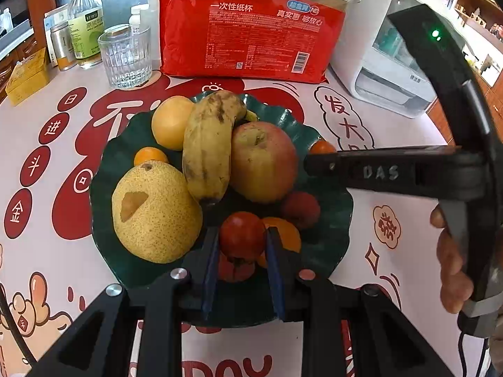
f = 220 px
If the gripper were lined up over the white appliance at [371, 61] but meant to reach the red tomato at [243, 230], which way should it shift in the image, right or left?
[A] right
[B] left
[B] left
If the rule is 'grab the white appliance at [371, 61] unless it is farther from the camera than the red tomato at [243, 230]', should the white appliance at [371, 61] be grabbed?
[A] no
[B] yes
[A] no
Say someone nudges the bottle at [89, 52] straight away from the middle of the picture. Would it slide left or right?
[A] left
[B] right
[A] left
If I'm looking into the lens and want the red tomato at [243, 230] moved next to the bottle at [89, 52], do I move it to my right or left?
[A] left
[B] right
[B] right
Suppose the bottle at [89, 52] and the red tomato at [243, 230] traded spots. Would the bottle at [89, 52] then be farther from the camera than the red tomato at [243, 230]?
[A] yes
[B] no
[B] no
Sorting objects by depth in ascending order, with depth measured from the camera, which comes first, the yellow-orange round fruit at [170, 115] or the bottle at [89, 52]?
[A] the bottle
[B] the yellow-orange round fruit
[B] the yellow-orange round fruit
